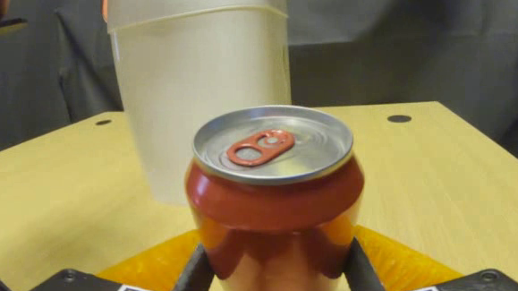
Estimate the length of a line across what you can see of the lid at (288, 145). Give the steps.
Actual span: about 5.4 cm
Endpoints: (193, 145), (352, 145)
Apparent span = 352 - 193 = 159 px
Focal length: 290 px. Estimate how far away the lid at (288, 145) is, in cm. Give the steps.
Distance = focal length * actual span / apparent span = 290 * 5.4 / 159 = 9.8 cm
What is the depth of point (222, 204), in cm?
8.2
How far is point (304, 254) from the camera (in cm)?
8.4
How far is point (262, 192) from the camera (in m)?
0.080
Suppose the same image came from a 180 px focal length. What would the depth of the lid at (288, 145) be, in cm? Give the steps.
Distance = focal length * actual span / apparent span = 180 * 5.4 / 159 = 6.1 cm
